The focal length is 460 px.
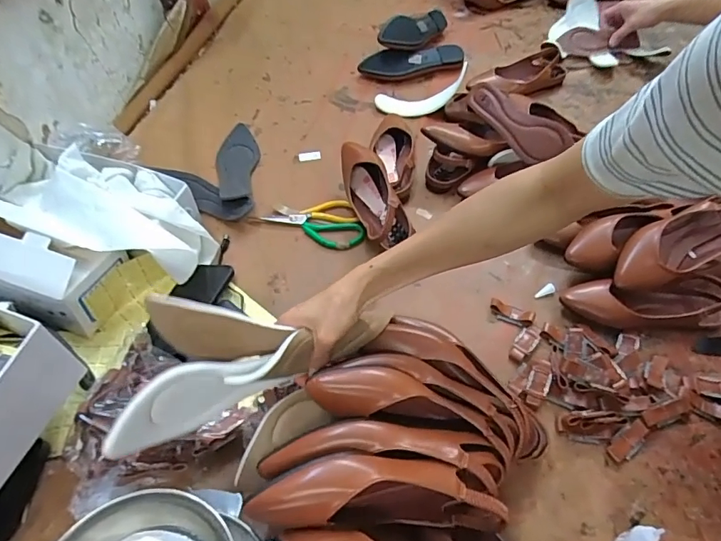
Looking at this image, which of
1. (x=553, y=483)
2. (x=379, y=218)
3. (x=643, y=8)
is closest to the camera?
(x=553, y=483)

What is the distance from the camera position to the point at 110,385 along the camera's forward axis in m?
0.51

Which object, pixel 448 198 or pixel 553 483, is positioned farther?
pixel 448 198

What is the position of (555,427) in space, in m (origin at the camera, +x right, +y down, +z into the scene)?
(0.245, 0.196, 0.563)

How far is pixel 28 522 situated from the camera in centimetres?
52.4

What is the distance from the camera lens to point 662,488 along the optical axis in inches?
20.41

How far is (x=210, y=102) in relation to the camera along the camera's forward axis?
39.94 inches

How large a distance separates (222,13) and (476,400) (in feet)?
3.80

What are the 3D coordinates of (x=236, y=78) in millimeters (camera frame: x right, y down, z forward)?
(-273, -425, 1053)

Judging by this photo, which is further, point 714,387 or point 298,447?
point 714,387

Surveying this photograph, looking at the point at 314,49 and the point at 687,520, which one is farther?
the point at 314,49

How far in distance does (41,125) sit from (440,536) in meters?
0.86

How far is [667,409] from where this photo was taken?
55.7cm

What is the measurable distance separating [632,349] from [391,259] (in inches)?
15.67

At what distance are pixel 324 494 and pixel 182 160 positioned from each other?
2.361ft

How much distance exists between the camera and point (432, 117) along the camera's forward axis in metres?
0.94

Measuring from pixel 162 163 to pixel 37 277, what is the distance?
368 millimetres

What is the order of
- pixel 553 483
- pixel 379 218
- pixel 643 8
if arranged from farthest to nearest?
pixel 643 8 → pixel 379 218 → pixel 553 483

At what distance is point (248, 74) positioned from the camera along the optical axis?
105.9 cm

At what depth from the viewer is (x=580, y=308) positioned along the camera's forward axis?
2.093 feet

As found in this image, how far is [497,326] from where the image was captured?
2.126 feet

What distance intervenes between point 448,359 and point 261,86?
0.80 meters

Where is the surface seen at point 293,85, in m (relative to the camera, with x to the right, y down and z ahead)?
(-0.148, -0.414, 1.051)
